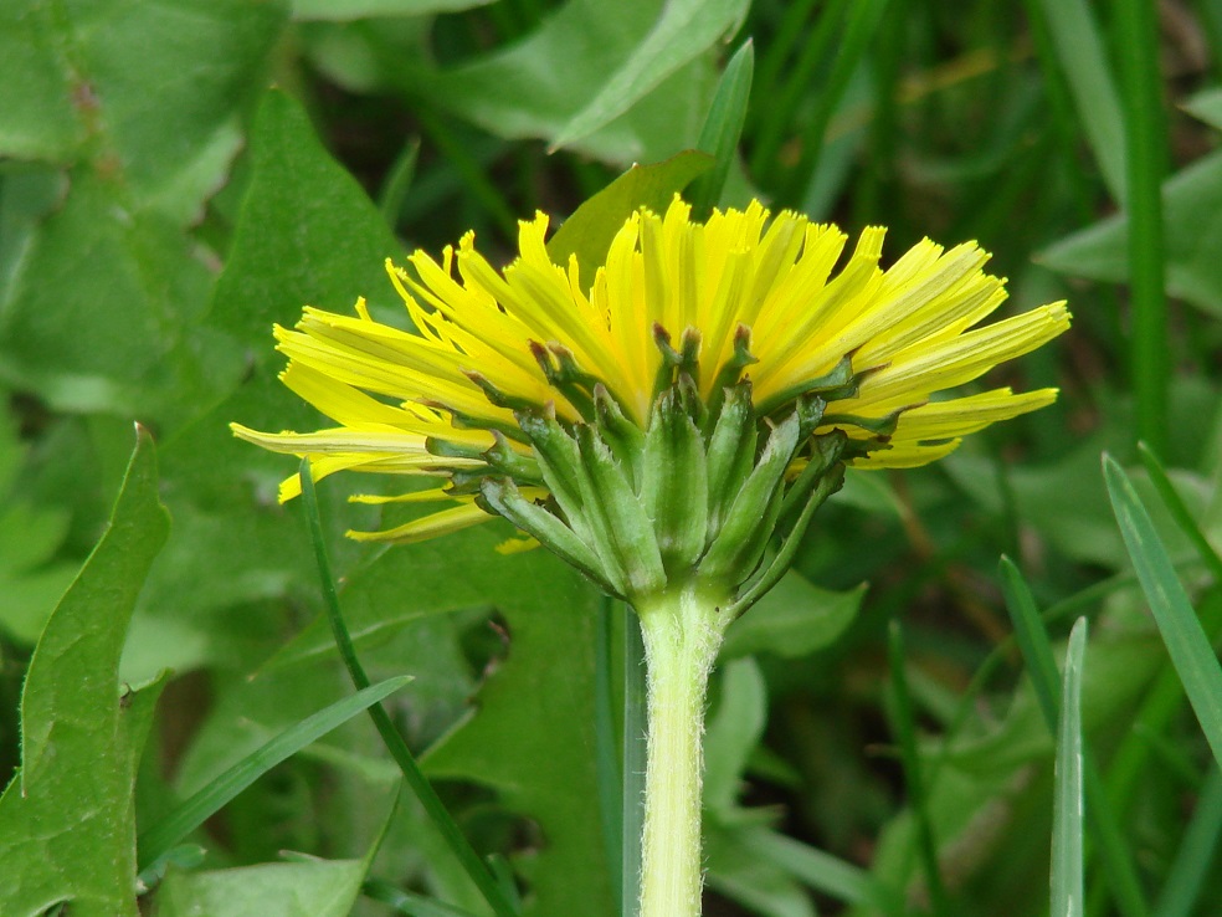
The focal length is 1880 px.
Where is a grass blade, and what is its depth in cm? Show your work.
Location: (914, 769)
Edges: (892, 620), (939, 913)
Apparent size = √((939 − 892)² + (913 − 620)²) = 297 px
True size ≈ 1.7 cm
Depth = focal length × true size / apparent size = 1880 × 1.7 / 297 = 10.8 cm
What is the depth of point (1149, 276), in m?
0.109
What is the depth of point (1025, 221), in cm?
14.3
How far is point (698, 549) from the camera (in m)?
0.081
